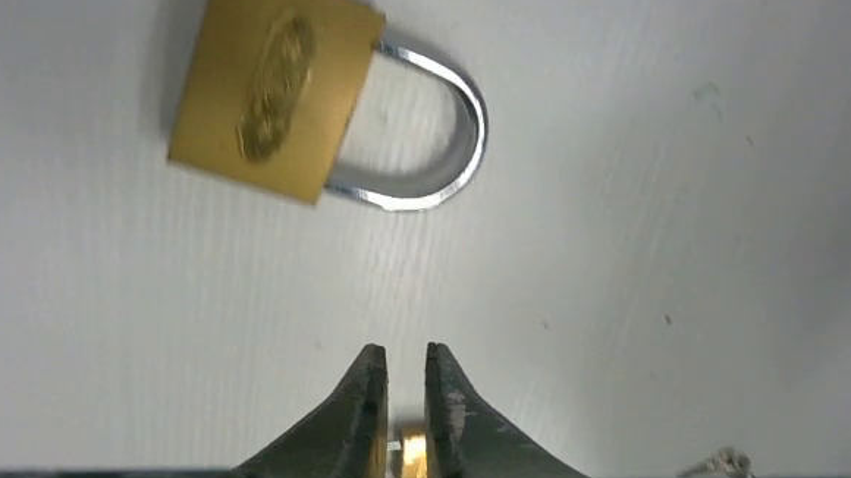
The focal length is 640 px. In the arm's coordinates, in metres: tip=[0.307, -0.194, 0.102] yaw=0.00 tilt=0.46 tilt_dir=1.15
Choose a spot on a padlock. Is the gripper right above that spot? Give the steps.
Padlock: at (288, 41)
Spot straight below the gripper: (355, 214)
Error right in the picture ~ -0.019 m
Error up in the picture ~ 0.062 m
Picture right, in the arm's axes = (cos(yaw), sin(yaw)) = (cos(0.00), sin(0.00)) = (1.000, 0.000)
Picture up, in the arm's axes = (-sin(yaw), cos(yaw)) = (0.000, 1.000)
Move = error right * picture right + error up * picture up = -0.019 * (1.000, 0.000) + 0.062 * (0.000, 1.000) = (-0.019, 0.062) m
Target = tip + move = (0.307, -0.194) + (-0.019, 0.062) = (0.288, -0.132) m
Length of the move = sqrt((-0.019)**2 + 0.062**2) = 0.065 m
Lined up (within 0.02 m)? 0.065 >= 0.02, so no
